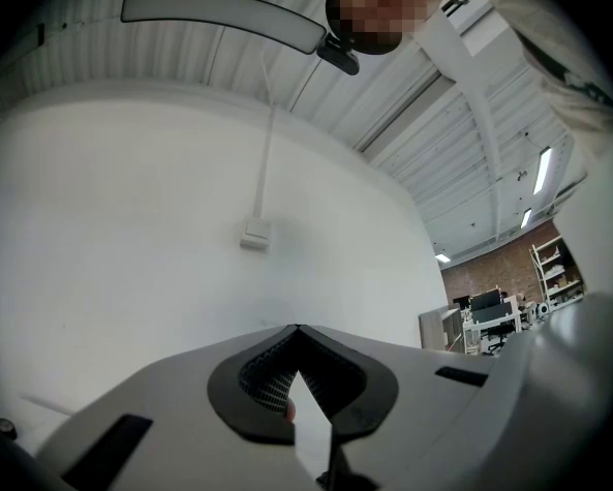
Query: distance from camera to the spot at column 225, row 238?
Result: about 17 inches
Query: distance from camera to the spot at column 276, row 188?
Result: about 24 inches
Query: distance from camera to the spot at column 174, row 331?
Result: about 10 inches
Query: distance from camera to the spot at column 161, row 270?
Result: about 12 inches
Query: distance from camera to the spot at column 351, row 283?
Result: about 24 inches
